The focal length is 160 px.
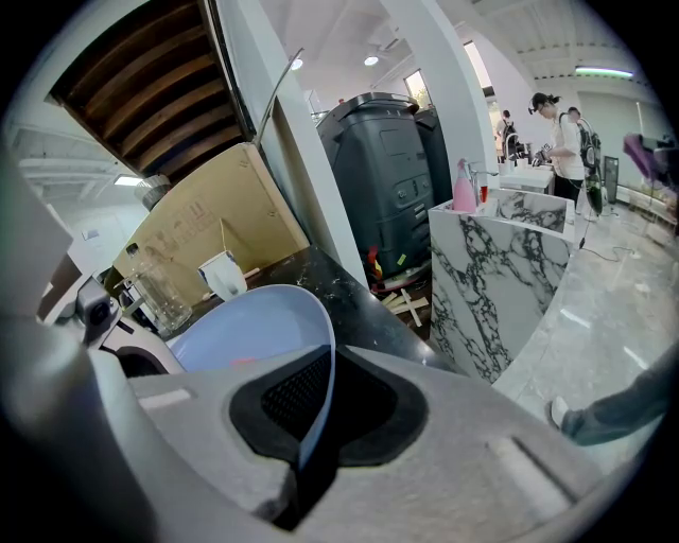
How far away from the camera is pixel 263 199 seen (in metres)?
0.324

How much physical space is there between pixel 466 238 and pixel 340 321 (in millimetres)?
496

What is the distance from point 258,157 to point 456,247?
0.623m

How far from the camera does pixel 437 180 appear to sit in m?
0.854

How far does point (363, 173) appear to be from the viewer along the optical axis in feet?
2.193

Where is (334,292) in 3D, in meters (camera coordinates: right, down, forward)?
(-0.002, 0.030, 0.214)

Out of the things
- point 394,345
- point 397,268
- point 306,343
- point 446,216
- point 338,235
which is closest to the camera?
point 394,345

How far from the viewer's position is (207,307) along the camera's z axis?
0.330 meters

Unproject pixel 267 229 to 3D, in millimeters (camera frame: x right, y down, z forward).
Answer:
(-164, -96, 362)

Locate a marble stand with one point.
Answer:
(498, 276)

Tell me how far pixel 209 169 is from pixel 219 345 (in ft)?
1.080

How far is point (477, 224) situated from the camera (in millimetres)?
362

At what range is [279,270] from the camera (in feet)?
1.151

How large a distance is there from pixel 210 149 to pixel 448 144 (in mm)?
2121

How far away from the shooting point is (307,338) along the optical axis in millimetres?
145

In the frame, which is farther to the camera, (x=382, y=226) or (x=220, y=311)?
(x=382, y=226)

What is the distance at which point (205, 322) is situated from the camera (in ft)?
0.623

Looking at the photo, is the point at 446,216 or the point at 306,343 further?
the point at 446,216
